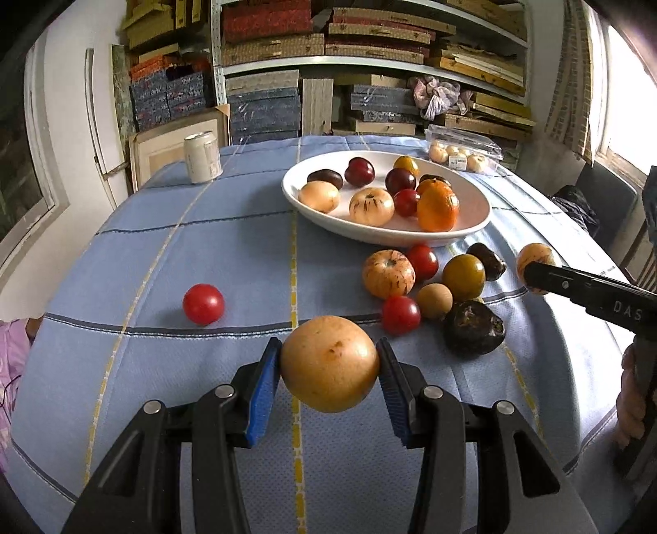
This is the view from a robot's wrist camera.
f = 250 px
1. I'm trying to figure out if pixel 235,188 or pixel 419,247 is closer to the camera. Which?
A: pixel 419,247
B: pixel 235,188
A
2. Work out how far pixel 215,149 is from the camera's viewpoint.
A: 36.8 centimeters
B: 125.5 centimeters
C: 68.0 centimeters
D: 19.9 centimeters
A
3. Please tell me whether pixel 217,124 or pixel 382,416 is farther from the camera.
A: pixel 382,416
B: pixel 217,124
B
